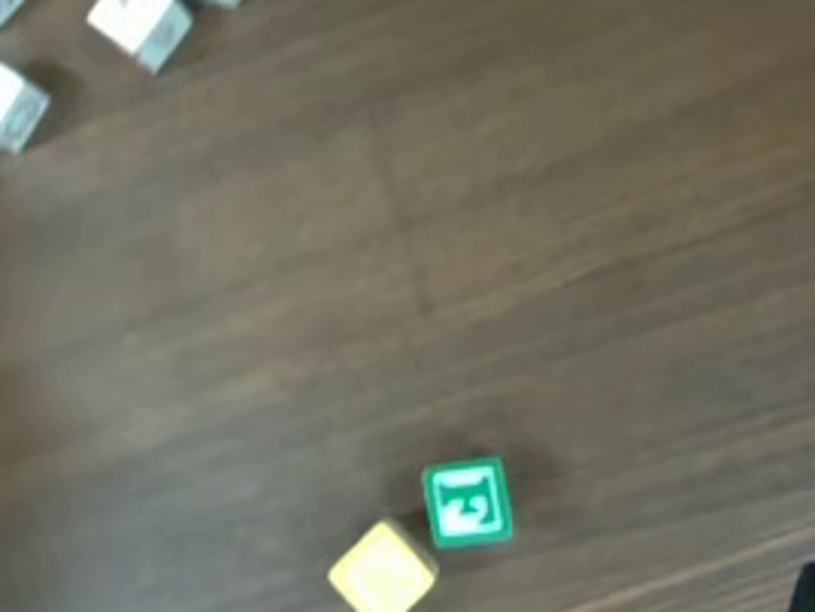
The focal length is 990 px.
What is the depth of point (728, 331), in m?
0.391
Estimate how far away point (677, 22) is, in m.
0.417
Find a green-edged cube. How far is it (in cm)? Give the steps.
Pixel: (471, 507)
Edges: (462, 460), (474, 544)
Apparent size = sqrt((474 - 462)^2 + (544 - 460)^2) = 85 px
Real size ≈ 3.1 cm
Distance from the camera = focal length * real size / apparent size = 990 * 3.1 / 85 = 36.1 cm
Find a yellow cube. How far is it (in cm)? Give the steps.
Pixel: (383, 574)
Edges: (352, 606), (414, 543)
Apparent size = sqrt((414 - 352)^2 + (606 - 543)^2) = 88 px
Real size ≈ 3.4 cm
Distance from the camera = focal length * real size / apparent size = 990 * 3.4 / 88 = 38.2 cm
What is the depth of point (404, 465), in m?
0.405
